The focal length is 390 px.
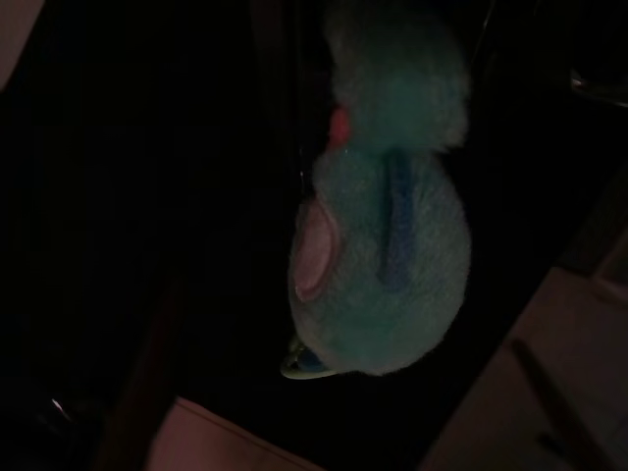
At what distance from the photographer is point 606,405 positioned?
0.86 m

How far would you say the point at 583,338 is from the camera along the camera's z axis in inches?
32.54

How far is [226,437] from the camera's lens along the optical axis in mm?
846

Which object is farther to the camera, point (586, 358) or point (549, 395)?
point (586, 358)

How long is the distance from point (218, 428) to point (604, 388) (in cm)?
84.8

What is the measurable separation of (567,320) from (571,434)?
372 mm

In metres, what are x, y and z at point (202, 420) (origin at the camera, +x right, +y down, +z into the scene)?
(-0.241, 0.372, 0.834)

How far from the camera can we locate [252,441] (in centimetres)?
84.3

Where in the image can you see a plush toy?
(387, 245)

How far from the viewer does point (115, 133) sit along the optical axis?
26.69 inches

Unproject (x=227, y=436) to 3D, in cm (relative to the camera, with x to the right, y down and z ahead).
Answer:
(-19.1, 41.2, 84.6)

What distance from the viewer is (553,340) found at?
32.44 inches

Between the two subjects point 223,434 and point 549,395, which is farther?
point 223,434

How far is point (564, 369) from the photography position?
33.09 inches

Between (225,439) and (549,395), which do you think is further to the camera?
(225,439)

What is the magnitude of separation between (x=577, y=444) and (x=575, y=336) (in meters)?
0.40

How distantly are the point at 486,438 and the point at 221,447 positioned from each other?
1.904 ft

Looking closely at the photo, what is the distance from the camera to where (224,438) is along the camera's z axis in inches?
33.27
